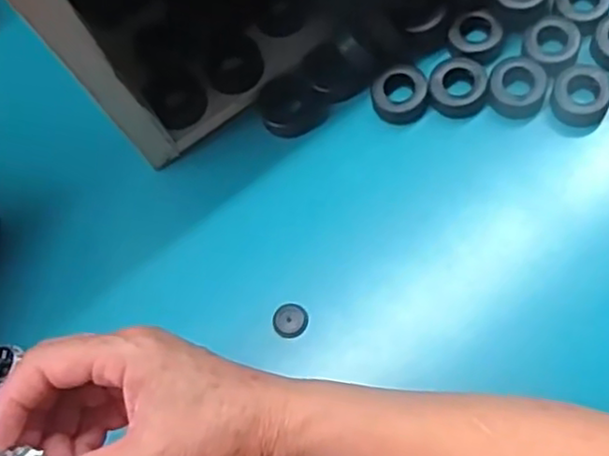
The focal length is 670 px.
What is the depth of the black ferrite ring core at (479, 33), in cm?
43.9
